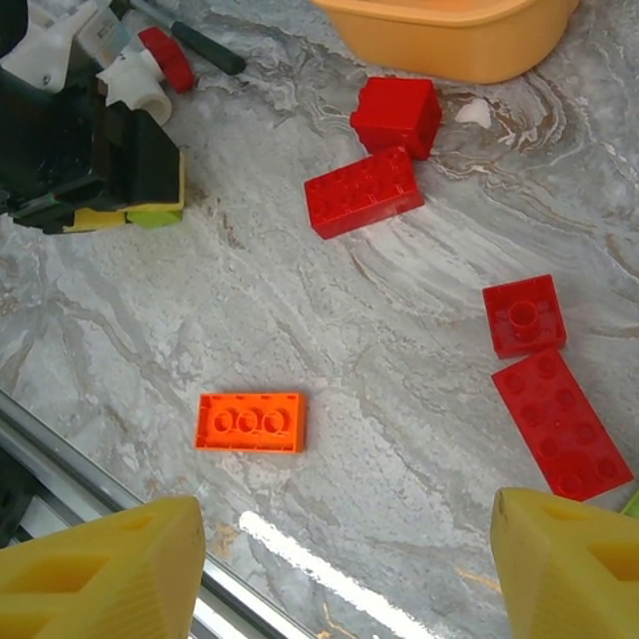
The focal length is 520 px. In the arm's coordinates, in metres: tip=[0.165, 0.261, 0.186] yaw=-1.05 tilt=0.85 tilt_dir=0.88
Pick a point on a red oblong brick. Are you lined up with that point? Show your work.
Red oblong brick: pixel (561, 422)
Going straight down, the gripper lands at: (483, 507)
Error right in the picture ≈ 0.039 m
Error up in the picture ≈ 0.034 m
Picture right, in the arm's axes = (cos(yaw), sin(yaw)) = (cos(-1.05), sin(-1.05)) = (0.498, -0.867)
Picture up, in the arm's axes = (-sin(yaw), cos(yaw)) = (0.867, 0.498)
Move = error right × picture right + error up × picture up = 0.039 × (0.498, -0.867) + 0.034 × (0.867, 0.498) = (0.049, -0.017) m
Goal = tip + move = (0.165, 0.261) + (0.049, -0.017) = (0.214, 0.244) m
Distance to move = √(0.049² + (-0.017)²) = 0.052 m
Lined up (within 0.02 m)? 0.052 ≥ 0.02, so no
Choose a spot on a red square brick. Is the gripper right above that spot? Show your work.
Red square brick: pixel (525, 316)
Going straight down, the gripper lands at: (483, 507)
Error right in the picture ≈ 0.031 m
Error up in the picture ≈ 0.082 m
Picture right, in the arm's axes = (cos(yaw), sin(yaw)) = (cos(-1.05), sin(-1.05)) = (0.498, -0.867)
Picture up, in the arm's axes = (-sin(yaw), cos(yaw)) = (0.867, 0.498)
Move = error right × picture right + error up × picture up = 0.031 × (0.498, -0.867) + 0.082 × (0.867, 0.498) = (0.087, 0.014) m
Goal = tip + move = (0.165, 0.261) + (0.087, 0.014) = (0.252, 0.275) m
Distance to move = √(0.087² + 0.014²) = 0.088 m
Lined up (within 0.02 m)? 0.088 ≥ 0.02, so no
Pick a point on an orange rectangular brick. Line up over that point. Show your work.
Orange rectangular brick: pixel (253, 422)
Going straight down, the gripper lands at: (483, 507)
Error right in the picture ≈ -0.118 m
Error up in the picture ≈ 0.047 m
Picture right, in the arm's axes = (cos(yaw), sin(yaw)) = (cos(-1.05), sin(-1.05)) = (0.498, -0.867)
Picture up, in the arm's axes = (-sin(yaw), cos(yaw)) = (0.867, 0.498)
Move = error right × picture right + error up × picture up = -0.118 × (0.498, -0.867) + 0.047 × (0.867, 0.498) = (-0.018, 0.126) m
Goal = tip + move = (0.165, 0.261) + (-0.018, 0.126) = (0.147, 0.387) m
Distance to move = √((-0.018)² + 0.126²) = 0.127 m
Lined up before the move (within 0.02 m)? 0.127 ≥ 0.02, so no
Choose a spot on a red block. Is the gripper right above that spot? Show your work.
Red block: pixel (396, 115)
Going straight down, the gripper lands at: (483, 507)
Error right in the picture ≈ -0.020 m
Error up in the picture ≈ 0.203 m
Picture right, in the arm's axes = (cos(yaw), sin(yaw)) = (cos(-1.05), sin(-1.05)) = (0.498, -0.867)
Picture up, in the arm's axes = (-sin(yaw), cos(yaw)) = (0.867, 0.498)
Move = error right × picture right + error up × picture up = -0.020 × (0.498, -0.867) + 0.203 × (0.867, 0.498) = (0.166, 0.118) m
Goal = tip + move = (0.165, 0.261) + (0.166, 0.118) = (0.331, 0.379) m
Distance to move = √(0.166² + 0.118²) = 0.204 m
Lined up (within 0.02 m)? 0.204 ≥ 0.02, so no
